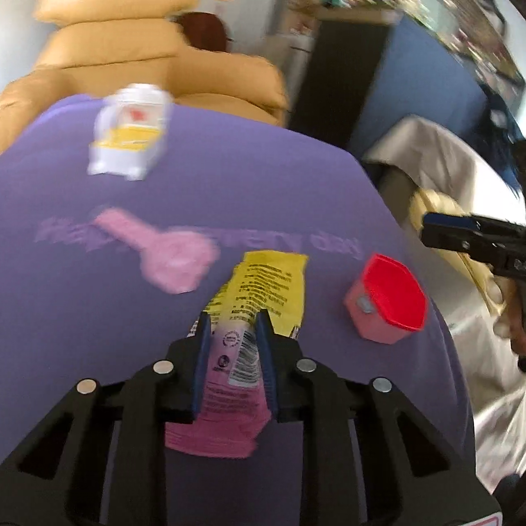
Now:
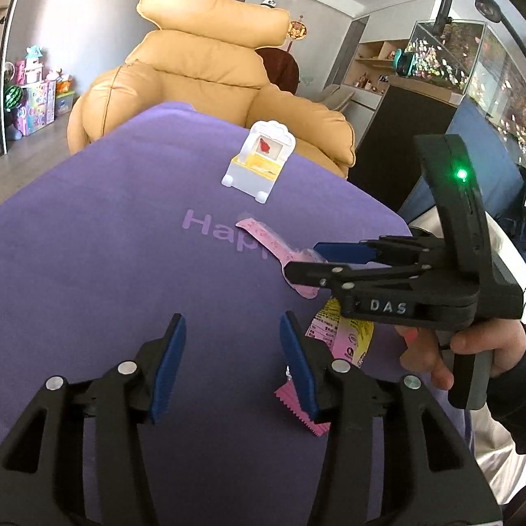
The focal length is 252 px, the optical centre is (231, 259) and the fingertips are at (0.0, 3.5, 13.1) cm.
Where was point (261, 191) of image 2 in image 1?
[133, 167]
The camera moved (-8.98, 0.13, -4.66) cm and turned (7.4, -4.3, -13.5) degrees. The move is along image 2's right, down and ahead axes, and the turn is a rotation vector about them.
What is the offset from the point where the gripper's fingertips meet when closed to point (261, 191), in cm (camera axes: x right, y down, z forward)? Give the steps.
Match in image 1: (133, 167)
Lens distortion: too large to triangulate
Estimated depth ≈ 27.4 cm
Right of the camera ≈ 3.4 cm
Down from the camera ≈ -7.7 cm
Offset = (right, down, depth) - fingertips = (3.4, -7.7, 27.4) - (0.0, 3.5, 13.1) = (3.4, -11.2, 14.3) cm
Between the fingers? no
